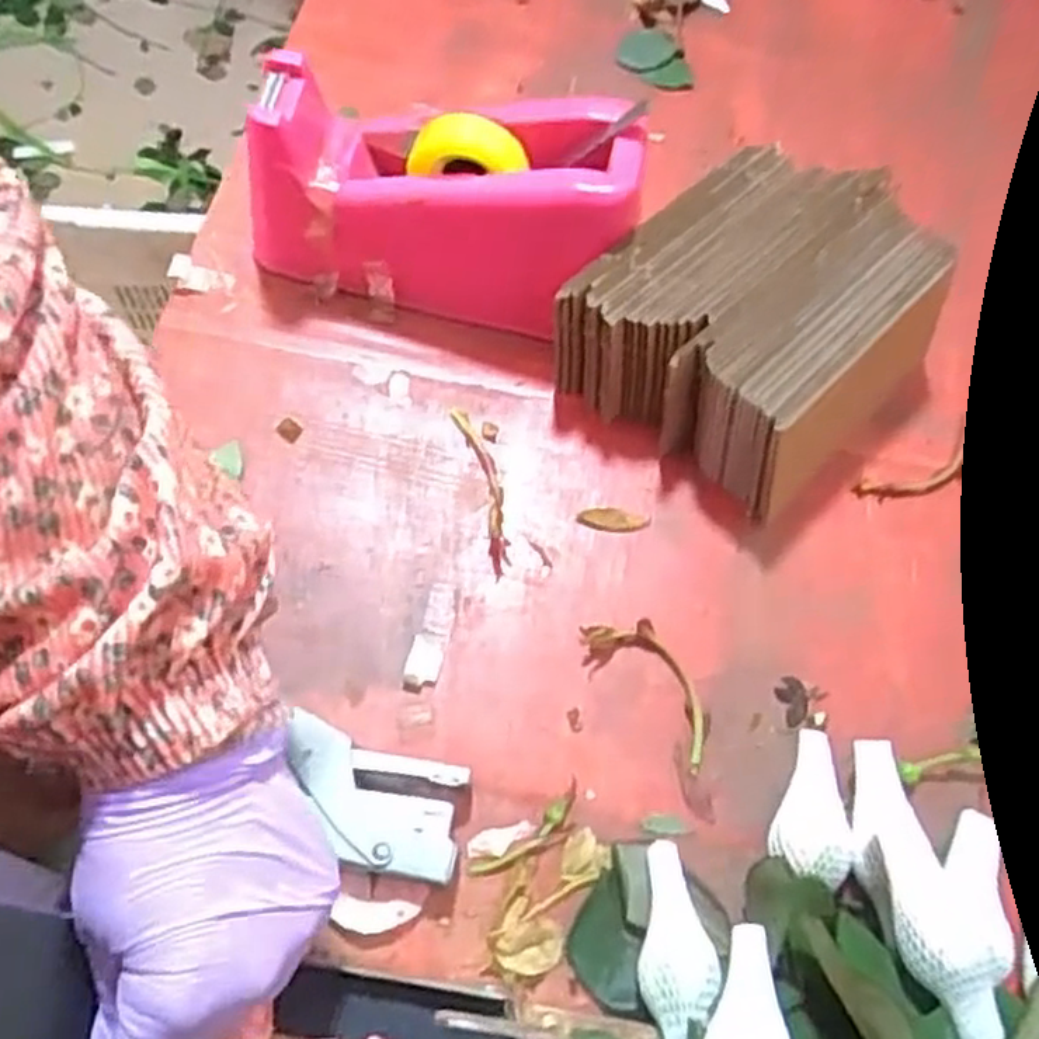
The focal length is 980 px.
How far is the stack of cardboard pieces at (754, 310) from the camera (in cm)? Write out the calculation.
Endpoints: (881, 168), (635, 422)
Real size: about 18.0 cm
Size in the image = sqrt((881 - 635)^2 + (422 - 168)^2) = 354 px
Distance from the camera = focal length * real size / size in the image = 980 * 18.0 / 354 = 49.8 cm
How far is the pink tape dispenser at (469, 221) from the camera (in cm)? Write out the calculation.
Endpoints: (246, 150), (640, 206)
Real size: about 20.6 cm
Size in the image = sqrt((640 - 246)^2 + (206 - 150)^2) = 398 px
Distance from the camera = focal length * real size / size in the image = 980 * 20.6 / 398 = 50.7 cm
